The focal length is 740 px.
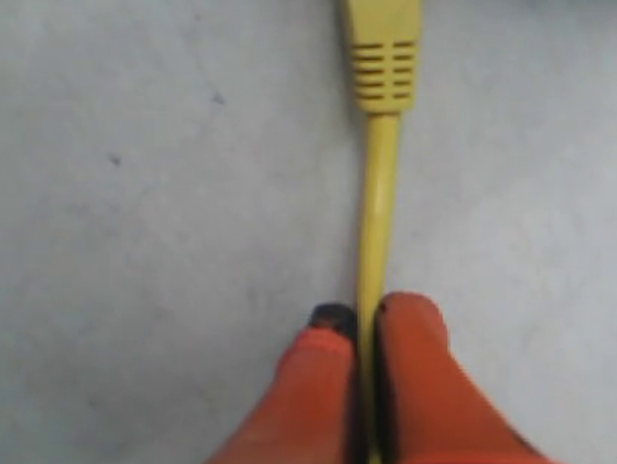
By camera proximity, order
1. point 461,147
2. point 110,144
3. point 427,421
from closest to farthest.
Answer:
point 427,421 → point 110,144 → point 461,147

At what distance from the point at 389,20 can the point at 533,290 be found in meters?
0.07

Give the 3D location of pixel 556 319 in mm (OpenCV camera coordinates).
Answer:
(52, 18, 155)

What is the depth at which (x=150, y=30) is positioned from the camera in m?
0.11

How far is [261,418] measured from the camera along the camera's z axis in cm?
8.5

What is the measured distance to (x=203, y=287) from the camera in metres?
0.13

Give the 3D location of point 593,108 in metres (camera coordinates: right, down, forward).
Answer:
(0.056, -0.024, 0.142)

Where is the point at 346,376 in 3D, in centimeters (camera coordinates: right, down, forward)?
(0.5, 1.8, 9.3)

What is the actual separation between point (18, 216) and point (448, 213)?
2.88 inches

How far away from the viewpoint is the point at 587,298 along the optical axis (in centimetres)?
15.6

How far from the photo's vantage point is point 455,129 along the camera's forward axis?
133 mm

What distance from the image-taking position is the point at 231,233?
12.5 cm

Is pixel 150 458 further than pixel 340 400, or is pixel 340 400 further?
pixel 150 458

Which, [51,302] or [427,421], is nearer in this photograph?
[427,421]

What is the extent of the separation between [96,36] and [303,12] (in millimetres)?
32

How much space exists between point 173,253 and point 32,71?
35 mm

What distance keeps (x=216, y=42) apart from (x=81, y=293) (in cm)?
4.4

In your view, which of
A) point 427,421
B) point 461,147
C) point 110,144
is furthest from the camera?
point 461,147

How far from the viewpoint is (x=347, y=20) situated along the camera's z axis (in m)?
0.11

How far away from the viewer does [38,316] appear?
0.12 m

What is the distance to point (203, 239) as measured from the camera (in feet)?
0.41

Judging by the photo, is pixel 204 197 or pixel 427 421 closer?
pixel 427 421

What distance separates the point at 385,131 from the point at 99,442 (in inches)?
2.73
